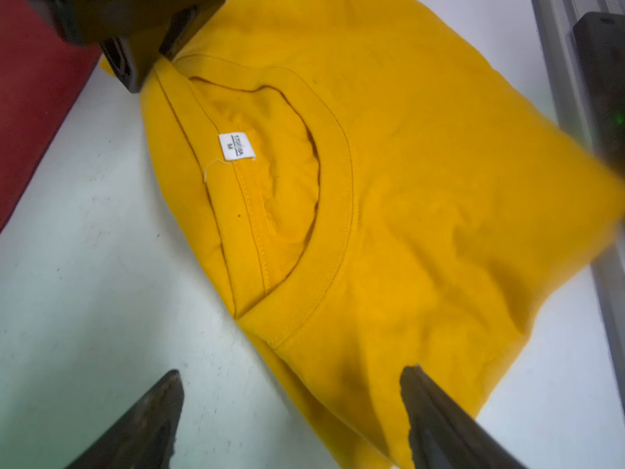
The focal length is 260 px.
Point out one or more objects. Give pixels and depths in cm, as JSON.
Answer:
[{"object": "small white neck label", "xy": [235, 145], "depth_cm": 14.0}]

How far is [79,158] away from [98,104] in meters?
0.04

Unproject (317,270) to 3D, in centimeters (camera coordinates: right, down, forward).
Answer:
(0.2, 1.7, 13.5)

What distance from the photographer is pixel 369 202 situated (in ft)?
0.51

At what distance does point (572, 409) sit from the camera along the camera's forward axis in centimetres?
14.2

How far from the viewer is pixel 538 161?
17.7 cm

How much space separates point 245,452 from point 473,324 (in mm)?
128

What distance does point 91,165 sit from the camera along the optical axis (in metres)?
0.17

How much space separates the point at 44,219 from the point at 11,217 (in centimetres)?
2.1

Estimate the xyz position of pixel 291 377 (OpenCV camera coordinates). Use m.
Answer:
(-0.011, 0.067, 0.131)

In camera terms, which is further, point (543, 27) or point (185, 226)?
point (543, 27)

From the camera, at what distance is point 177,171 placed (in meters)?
0.13

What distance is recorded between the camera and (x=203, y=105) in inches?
5.62

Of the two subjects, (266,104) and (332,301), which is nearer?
(332,301)

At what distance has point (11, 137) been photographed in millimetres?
151

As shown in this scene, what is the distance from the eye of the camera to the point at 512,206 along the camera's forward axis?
0.538ft

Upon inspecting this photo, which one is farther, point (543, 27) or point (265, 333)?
point (543, 27)

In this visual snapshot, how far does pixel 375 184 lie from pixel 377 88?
0.228ft
